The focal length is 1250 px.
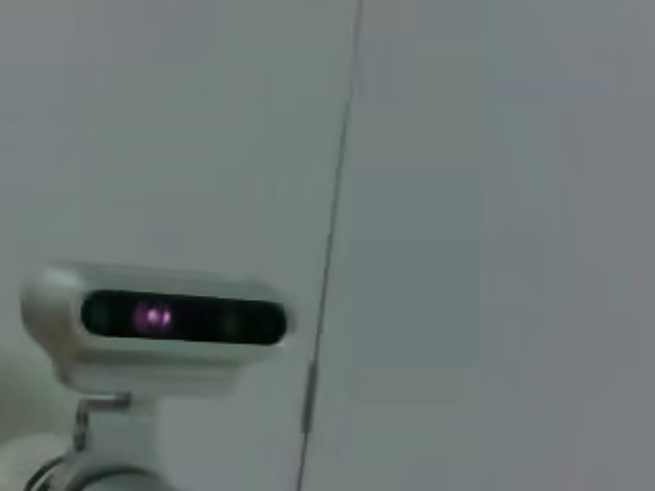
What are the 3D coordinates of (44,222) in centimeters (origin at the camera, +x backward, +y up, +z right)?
(-76.1, 1.4, -17.3)

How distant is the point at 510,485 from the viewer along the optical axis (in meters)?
0.797

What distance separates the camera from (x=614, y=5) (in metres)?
0.788

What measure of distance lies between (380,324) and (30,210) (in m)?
0.227

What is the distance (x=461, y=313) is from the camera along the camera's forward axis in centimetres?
78.9

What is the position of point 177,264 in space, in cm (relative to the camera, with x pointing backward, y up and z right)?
(-77.0, -1.1, -9.2)

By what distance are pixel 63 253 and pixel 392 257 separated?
0.668 ft

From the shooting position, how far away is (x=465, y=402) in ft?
2.597

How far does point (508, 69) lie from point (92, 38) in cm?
25.3

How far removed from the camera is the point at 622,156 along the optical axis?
794 mm

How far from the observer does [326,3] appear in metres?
0.770

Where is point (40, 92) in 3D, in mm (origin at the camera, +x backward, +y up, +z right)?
(-757, 93, -173)

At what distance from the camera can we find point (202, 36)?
0.764 meters

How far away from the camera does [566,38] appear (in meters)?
0.787

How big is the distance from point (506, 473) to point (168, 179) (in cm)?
28.1

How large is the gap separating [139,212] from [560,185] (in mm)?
259

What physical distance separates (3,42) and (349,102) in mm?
211

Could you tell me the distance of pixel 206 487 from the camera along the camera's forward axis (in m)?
0.779
